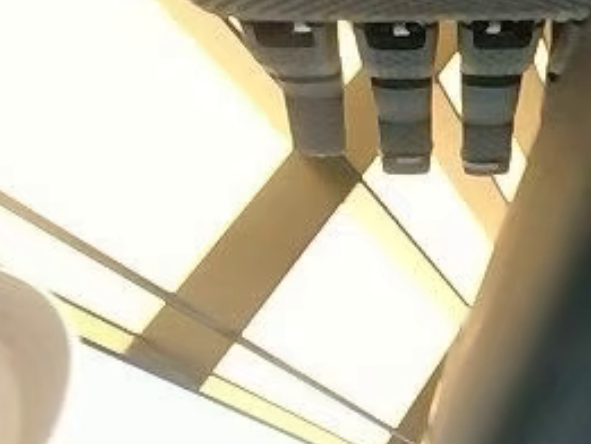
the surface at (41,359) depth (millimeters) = 287
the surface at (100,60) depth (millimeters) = 653
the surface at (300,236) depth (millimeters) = 855
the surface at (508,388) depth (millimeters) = 61
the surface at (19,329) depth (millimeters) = 305
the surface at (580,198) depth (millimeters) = 51
